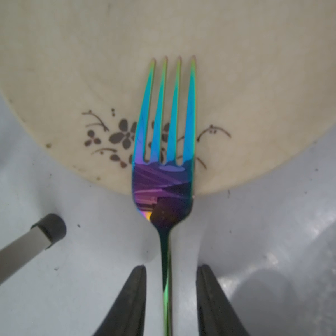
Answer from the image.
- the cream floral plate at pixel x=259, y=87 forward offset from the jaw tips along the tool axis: 23 mm
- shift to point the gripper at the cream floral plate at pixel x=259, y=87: 36 mm right, 81 mm up
